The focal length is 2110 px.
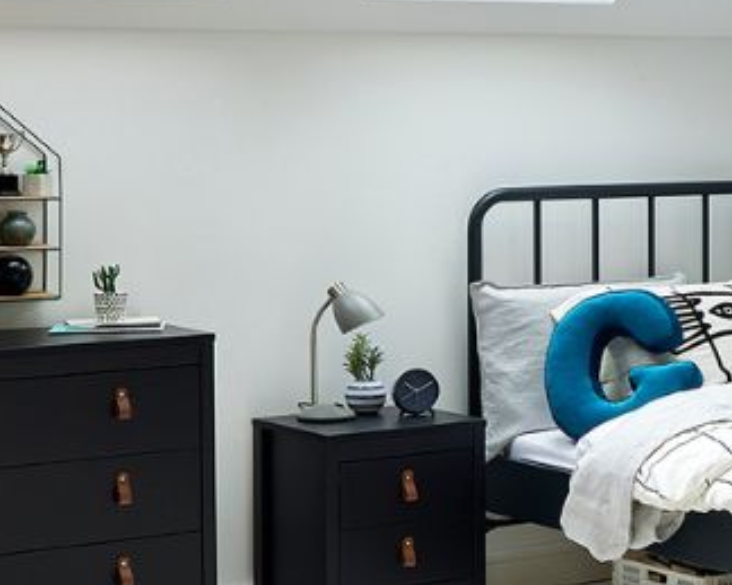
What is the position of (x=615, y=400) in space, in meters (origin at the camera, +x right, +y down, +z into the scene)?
(0.58, 0.25, 4.90)

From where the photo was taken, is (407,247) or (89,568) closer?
(89,568)

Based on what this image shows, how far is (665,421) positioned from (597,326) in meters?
0.43

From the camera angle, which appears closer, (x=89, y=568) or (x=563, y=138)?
(x=89, y=568)

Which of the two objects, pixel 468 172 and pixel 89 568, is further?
pixel 468 172

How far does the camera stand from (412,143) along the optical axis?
5088mm

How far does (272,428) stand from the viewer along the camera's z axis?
15.7ft

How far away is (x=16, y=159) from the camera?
4596 millimetres

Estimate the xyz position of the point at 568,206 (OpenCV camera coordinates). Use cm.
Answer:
(51, -22, 533)

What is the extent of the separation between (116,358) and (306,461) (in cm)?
55

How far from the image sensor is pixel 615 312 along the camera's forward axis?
4.87 m

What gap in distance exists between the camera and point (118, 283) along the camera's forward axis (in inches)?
186

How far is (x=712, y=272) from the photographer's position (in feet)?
18.2

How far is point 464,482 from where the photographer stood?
4760 millimetres

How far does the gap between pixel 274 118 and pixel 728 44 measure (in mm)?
1357

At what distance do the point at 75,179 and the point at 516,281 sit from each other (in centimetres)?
120

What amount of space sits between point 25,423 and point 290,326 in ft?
2.87

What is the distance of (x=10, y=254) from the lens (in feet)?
15.0

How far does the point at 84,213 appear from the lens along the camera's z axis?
4667 millimetres

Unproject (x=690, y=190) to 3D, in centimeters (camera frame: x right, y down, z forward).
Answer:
(83, -26, 538)

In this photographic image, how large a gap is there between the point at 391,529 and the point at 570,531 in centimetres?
39
